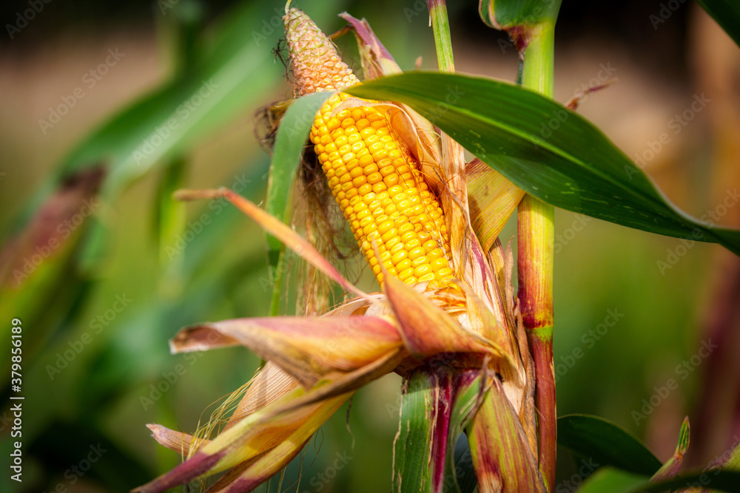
further back: the corn cob at (x=369, y=168) or the green leaf at (x=287, y=177): The corn cob
the corn cob at (x=369, y=168) end-to-end length: 0.194 m
measured depth of the dried husk leaf at (x=299, y=341): 0.226 m
the corn cob at (x=369, y=168) width estimate: 0.052 m
